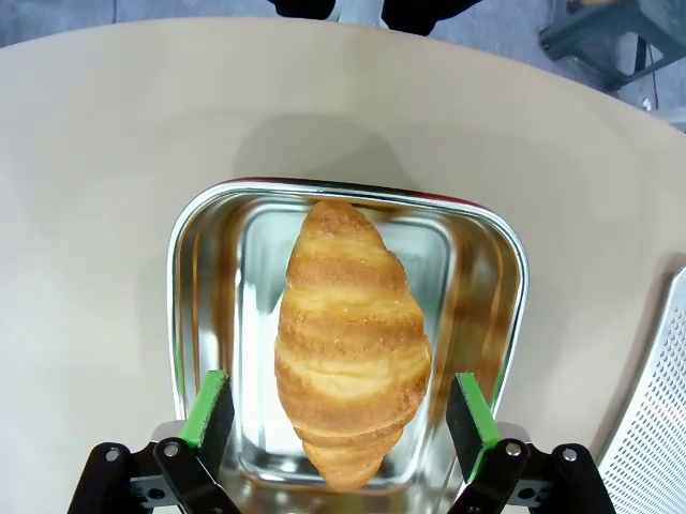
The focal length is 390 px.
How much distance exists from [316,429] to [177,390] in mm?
59

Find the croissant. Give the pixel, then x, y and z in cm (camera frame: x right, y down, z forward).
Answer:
(347, 344), at (0.1, 2.9, 13.8)

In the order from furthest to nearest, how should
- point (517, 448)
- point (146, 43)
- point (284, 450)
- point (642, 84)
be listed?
1. point (642, 84)
2. point (284, 450)
3. point (146, 43)
4. point (517, 448)

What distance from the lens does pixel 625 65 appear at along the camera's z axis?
2.653 ft

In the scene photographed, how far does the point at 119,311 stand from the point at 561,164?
0.246 m

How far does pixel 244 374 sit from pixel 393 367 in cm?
8.9

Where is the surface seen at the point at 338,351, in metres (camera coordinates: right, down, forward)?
(-0.002, 0.031, 0.138)

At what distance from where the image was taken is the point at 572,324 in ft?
0.627

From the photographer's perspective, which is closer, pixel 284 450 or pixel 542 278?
pixel 542 278

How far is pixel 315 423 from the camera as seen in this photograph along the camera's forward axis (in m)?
0.149

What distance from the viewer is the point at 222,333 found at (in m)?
0.177

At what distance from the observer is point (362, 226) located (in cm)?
14.4

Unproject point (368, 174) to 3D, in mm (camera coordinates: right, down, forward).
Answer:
(11, -41, 172)

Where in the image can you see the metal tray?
[203,321]

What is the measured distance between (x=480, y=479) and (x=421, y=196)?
8.5cm

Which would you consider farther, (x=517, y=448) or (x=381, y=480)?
(x=381, y=480)

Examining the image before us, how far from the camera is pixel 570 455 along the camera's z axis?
7.8 centimetres

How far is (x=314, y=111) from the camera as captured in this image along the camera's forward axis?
0.166 m

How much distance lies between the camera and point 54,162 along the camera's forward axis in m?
0.168
